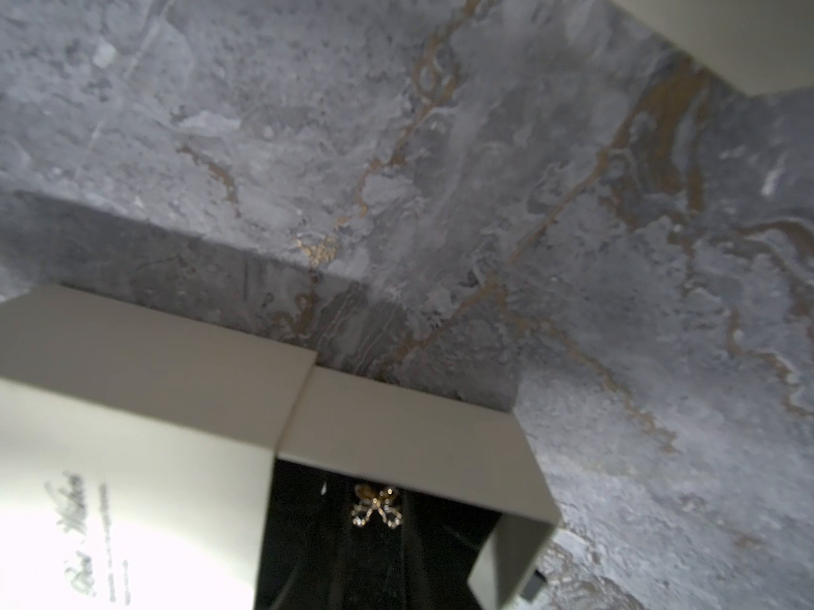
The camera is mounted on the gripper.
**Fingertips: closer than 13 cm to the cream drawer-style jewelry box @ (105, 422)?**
Yes

